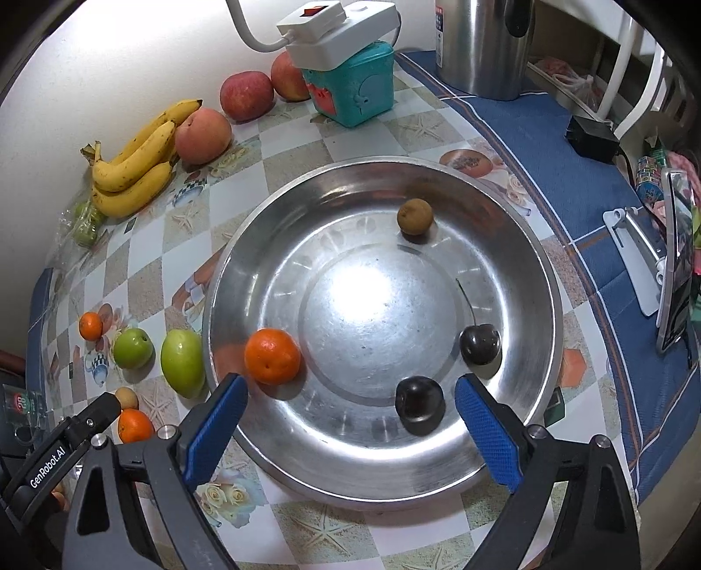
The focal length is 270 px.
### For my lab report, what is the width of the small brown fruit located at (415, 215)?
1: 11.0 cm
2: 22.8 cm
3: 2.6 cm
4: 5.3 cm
3

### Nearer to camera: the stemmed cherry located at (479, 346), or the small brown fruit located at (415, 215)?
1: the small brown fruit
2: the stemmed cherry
2

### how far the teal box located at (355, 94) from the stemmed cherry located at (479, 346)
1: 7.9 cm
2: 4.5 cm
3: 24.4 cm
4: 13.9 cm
3

